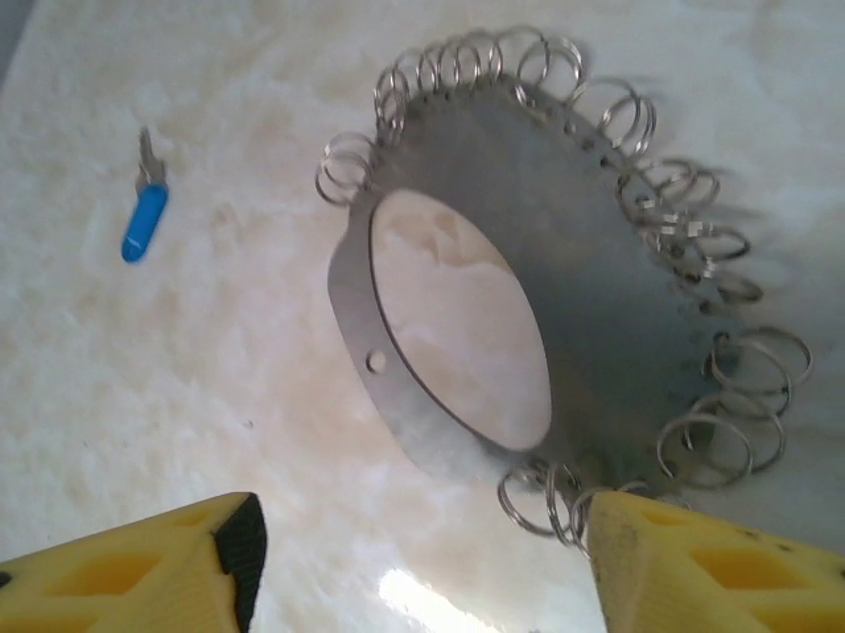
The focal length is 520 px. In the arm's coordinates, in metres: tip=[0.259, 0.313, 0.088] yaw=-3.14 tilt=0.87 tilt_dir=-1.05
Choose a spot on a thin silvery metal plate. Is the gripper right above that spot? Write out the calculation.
Thin silvery metal plate: pixel (626, 336)
Spot straight below the gripper: (552, 498)
Gap right in the image: about 0.026 m
Gap up in the image: about 0.047 m
Image right, in the arm's axes = (cos(yaw), sin(yaw)) = (cos(-3.14), sin(-3.14)) = (-1.000, -0.002)
Image up, in the arm's axes = (-sin(yaw), cos(yaw)) = (0.002, -1.000)
Move = gap right * image right + gap up * image up = 0.026 * (-1.000, -0.002) + 0.047 * (0.002, -1.000) = (-0.026, -0.047) m
Goal = tip + move = (0.259, 0.313) + (-0.026, -0.047) = (0.233, 0.266) m
Length of the move = sqrt((-0.026)^2 + (-0.047)^2) = 0.054 m
Lined up (within 0.02 m)? 0.054 >= 0.02, so no
